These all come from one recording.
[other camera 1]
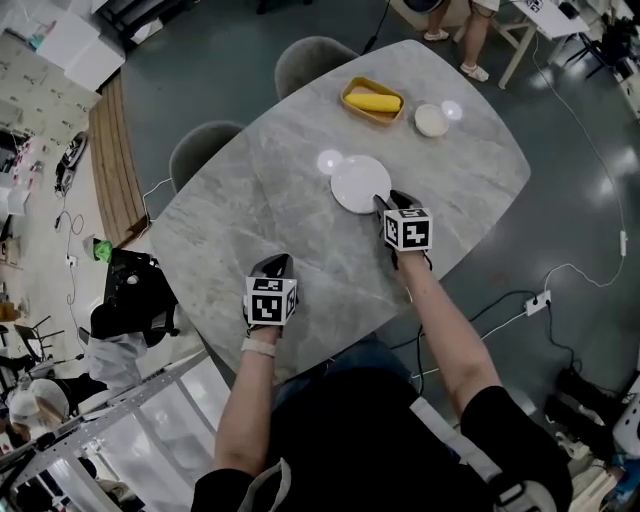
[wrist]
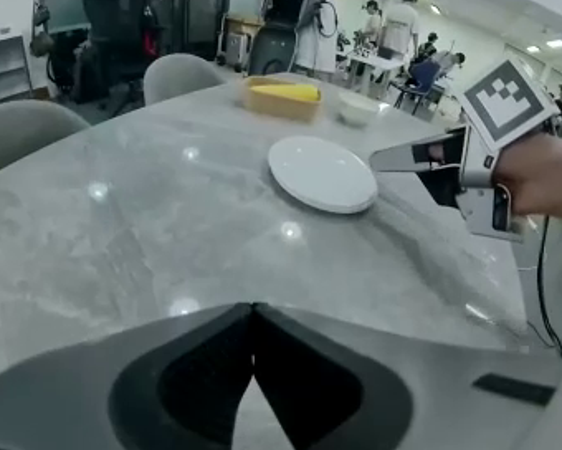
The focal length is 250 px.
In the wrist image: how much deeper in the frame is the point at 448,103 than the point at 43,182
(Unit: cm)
378.2 cm.
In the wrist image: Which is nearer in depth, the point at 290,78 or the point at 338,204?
The point at 338,204.
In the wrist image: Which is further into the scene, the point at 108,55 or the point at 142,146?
The point at 108,55.
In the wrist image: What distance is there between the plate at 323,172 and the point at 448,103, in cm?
529.6 cm.
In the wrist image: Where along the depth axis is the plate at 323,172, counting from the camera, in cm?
35.4 cm.
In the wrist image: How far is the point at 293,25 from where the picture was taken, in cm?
113.4 cm.
